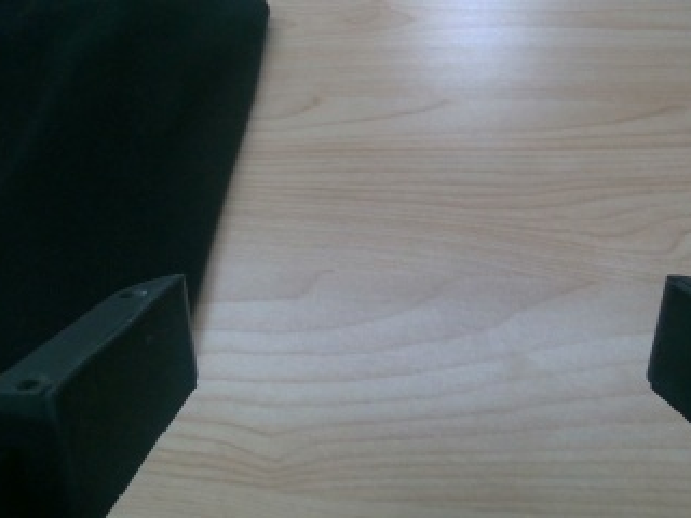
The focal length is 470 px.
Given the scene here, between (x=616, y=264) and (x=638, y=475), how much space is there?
8.0 centimetres

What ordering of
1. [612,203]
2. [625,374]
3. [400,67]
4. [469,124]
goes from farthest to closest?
1. [400,67]
2. [469,124]
3. [612,203]
4. [625,374]

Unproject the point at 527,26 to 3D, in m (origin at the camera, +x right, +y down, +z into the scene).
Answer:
(0.099, -0.126, 0.246)

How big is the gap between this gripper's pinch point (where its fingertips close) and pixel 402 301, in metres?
0.079

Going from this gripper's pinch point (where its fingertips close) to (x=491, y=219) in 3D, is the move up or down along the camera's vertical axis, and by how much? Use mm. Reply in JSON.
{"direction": "up", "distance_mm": 26}

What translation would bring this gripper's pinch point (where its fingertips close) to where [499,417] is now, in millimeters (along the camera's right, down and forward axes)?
(39, 49, 55)

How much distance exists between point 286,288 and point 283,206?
4.0cm

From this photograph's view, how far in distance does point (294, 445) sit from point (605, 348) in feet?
0.401

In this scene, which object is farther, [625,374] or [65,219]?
[65,219]

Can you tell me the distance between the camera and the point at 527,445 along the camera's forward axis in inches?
6.33

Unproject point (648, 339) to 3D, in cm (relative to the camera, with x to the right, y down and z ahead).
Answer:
(11.6, 3.1, 17.0)

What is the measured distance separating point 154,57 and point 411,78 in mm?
127

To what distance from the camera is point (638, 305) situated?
177mm

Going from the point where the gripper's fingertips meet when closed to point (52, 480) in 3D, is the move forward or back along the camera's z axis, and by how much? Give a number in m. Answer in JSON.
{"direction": "back", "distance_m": 0.051}

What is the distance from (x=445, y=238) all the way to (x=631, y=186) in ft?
0.284

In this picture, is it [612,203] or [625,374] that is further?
[612,203]

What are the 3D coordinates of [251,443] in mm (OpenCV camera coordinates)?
(-34, 68, 174)

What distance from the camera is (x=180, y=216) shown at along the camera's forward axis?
8.36 inches

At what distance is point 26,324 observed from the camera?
198mm

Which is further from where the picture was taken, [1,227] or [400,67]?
[400,67]

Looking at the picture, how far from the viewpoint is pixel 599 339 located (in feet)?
0.568

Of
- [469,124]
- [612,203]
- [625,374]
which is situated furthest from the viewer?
[469,124]

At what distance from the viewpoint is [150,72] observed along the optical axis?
23.3cm

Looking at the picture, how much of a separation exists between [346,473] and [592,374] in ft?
0.320

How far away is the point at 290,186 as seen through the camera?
22.0 centimetres

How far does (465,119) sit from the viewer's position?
0.736ft

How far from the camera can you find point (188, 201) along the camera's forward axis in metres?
0.215
